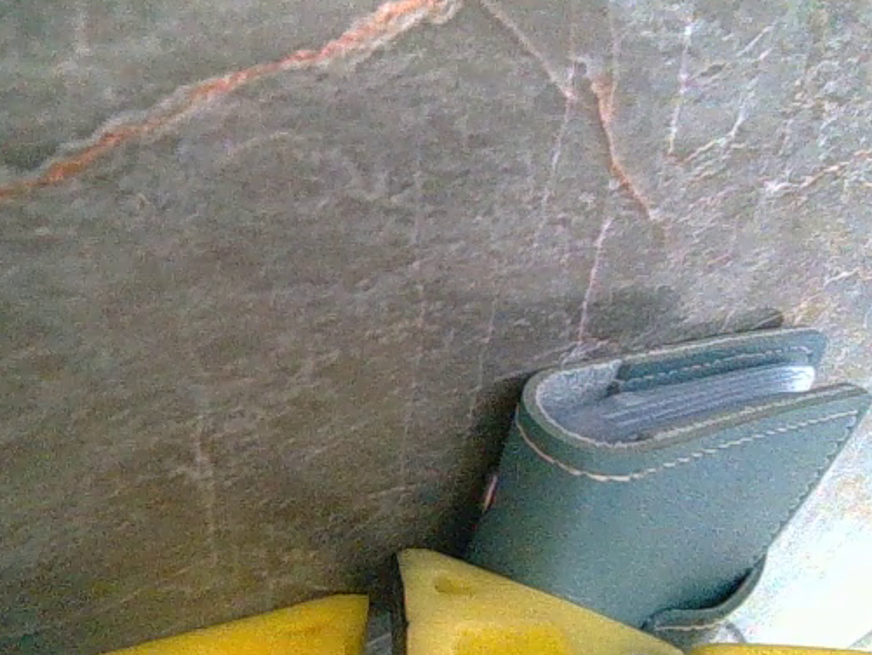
Where is the card holder at x=646, y=521 left-right relative to the gripper fingers, and how far in centimeters? Count right as positive. 3.5
